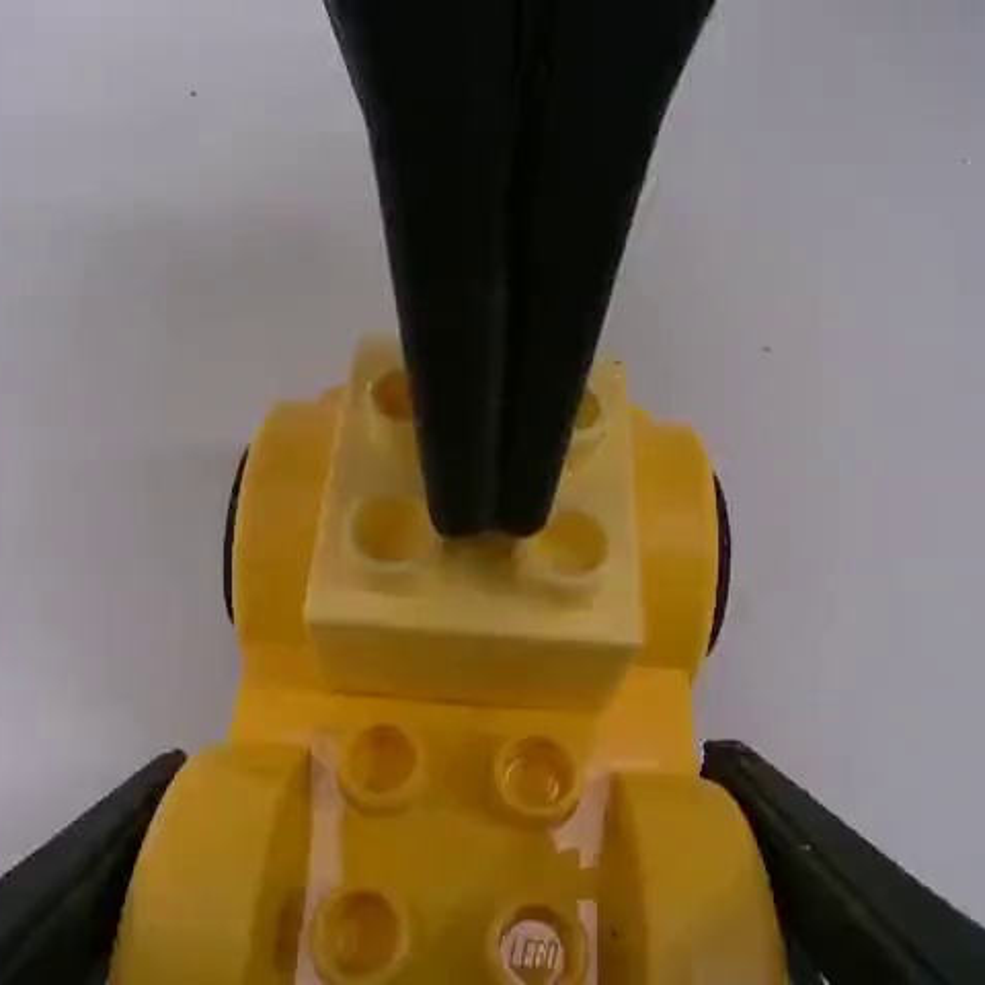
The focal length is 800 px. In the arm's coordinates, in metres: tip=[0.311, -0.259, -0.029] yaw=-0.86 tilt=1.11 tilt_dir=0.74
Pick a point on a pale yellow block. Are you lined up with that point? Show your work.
Pale yellow block: at (477, 639)
Spot straight below the gripper: (450, 791)
Gap right in the image: about 0.004 m
Gap up in the image: about 0.006 m
Image right, in the arm's axes = (cos(yaw), sin(yaw)) = (cos(-0.86), sin(-0.86)) = (0.652, -0.758)
Image up, in the arm's axes = (-sin(yaw), cos(yaw)) = (0.758, 0.652)
Move = gap right * image right + gap up * image up = 0.004 * (0.652, -0.758) + 0.006 * (0.758, 0.652) = (0.007, 0.001) m
Goal = tip + move = (0.311, -0.259) + (0.007, 0.001) = (0.318, -0.258) m
Distance to move = sqrt(0.007^2 + 0.001^2) = 0.007 m
Lined up (within 0.02 m)? 0.007 < 0.02, so yes
